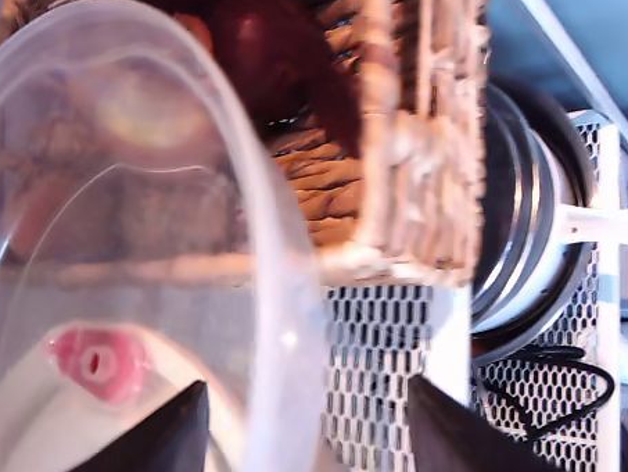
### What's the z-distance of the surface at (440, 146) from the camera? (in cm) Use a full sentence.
Relative to the camera, the surface at (440, 146) sits at a depth of 24.7 centimeters.

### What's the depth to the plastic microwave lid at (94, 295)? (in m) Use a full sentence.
Relative to the camera, the plastic microwave lid at (94, 295) sits at a depth of 0.304 meters.

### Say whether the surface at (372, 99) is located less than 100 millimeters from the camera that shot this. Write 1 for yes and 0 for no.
0

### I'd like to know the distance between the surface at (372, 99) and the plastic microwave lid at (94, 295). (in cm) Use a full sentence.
The direct distance between the surface at (372, 99) and the plastic microwave lid at (94, 295) works out to 17.1 centimeters.

